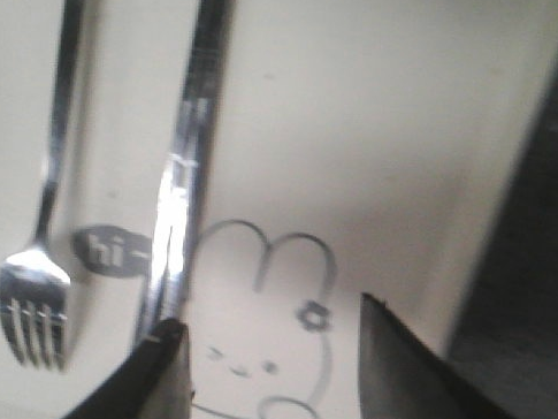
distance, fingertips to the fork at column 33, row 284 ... 10.2 cm
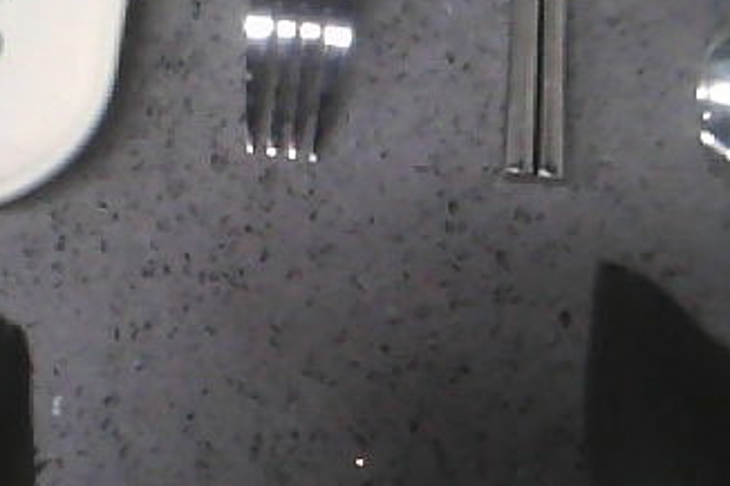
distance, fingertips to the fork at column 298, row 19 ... 14.6 cm
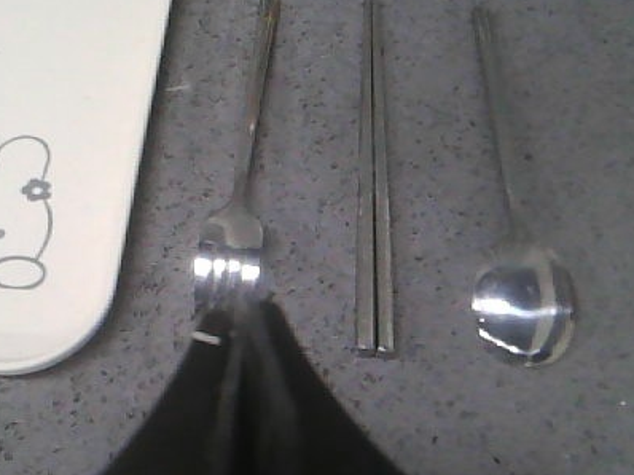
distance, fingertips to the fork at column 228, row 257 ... 18.5 cm
